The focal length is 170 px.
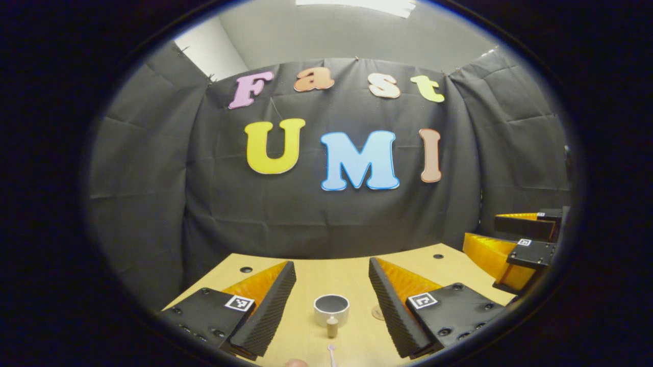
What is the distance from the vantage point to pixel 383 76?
676 mm

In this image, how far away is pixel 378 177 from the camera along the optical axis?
692mm

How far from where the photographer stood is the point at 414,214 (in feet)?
2.367

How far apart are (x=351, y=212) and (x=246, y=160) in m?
0.558

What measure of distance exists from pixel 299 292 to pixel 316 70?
1.154 metres

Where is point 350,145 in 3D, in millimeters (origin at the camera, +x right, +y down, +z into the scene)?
(99, -212, 684)

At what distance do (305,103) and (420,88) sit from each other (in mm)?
686

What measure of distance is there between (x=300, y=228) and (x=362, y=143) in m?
0.517

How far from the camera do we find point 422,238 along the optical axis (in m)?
0.690

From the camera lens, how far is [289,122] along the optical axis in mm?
681

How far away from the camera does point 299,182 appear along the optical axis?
699mm

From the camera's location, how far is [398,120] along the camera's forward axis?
2.275 feet

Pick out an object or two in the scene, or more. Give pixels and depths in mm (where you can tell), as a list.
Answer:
- toothbrush (331, 349)
- coaster (378, 312)
- desk (316, 283): 490 mm
- cup (331, 308)

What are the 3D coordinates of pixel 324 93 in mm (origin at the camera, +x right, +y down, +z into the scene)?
(-19, -534, 683)

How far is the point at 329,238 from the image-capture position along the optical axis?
71.3cm
